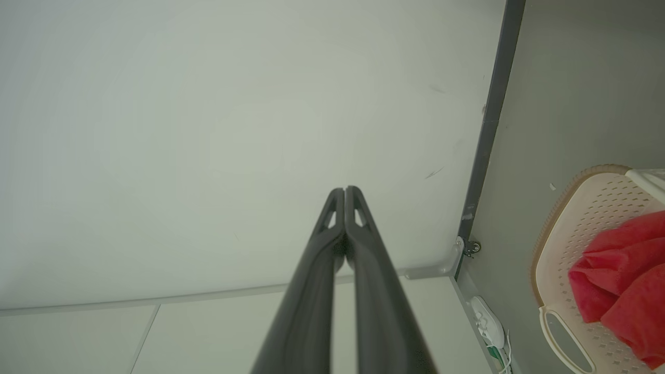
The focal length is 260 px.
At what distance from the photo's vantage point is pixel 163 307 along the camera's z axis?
96.1cm

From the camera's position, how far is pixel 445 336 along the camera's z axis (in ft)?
2.674

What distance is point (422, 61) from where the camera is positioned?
594 millimetres

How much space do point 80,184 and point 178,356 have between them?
610 mm

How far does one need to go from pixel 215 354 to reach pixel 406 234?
75.8 cm

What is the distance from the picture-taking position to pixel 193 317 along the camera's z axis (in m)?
0.925

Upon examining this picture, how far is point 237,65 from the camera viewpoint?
0.558 meters

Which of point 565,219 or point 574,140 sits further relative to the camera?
point 574,140

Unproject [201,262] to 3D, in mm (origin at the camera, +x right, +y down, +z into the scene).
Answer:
(-463, 275, 901)

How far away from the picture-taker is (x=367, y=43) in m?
0.562

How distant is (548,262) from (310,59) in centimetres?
59.6

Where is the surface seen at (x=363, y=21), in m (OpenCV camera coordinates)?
(0.065, -0.345, 0.535)

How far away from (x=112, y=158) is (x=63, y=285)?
70.1cm

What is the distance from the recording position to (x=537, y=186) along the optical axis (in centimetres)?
59.2

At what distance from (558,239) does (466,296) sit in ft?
2.157

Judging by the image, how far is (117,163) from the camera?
2.148 ft

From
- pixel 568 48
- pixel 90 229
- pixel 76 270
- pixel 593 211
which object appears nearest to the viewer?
pixel 593 211

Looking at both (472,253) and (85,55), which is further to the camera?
(472,253)

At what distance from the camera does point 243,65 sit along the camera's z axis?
558 millimetres

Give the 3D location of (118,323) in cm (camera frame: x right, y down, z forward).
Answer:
(-78.4, 50.8, 89.9)

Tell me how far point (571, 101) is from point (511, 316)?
62.7 cm

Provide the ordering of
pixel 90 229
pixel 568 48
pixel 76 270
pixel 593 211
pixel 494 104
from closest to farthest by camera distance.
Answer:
pixel 593 211 → pixel 568 48 → pixel 494 104 → pixel 90 229 → pixel 76 270
